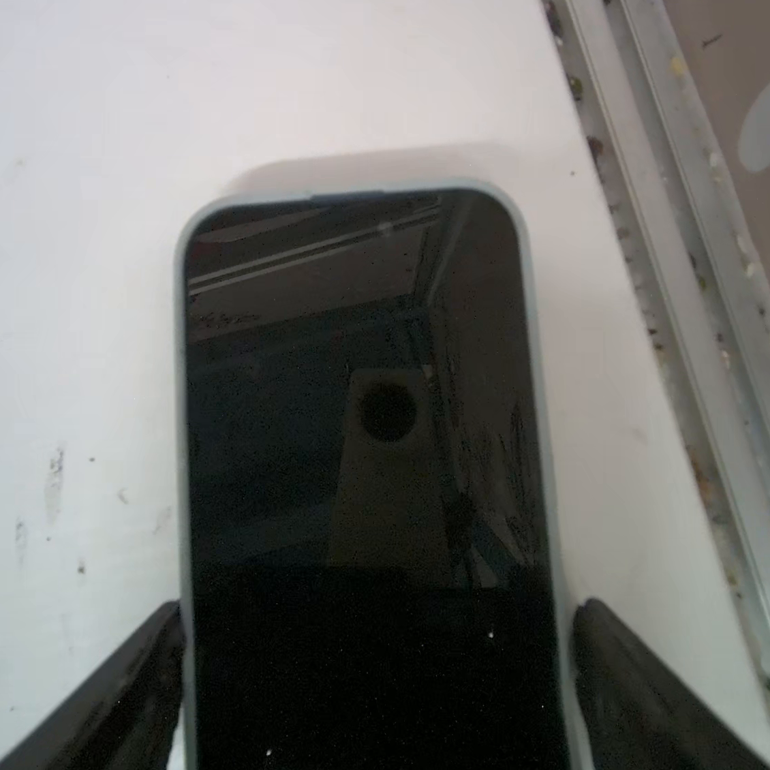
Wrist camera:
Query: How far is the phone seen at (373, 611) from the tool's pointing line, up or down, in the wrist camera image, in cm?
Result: 0.8 up
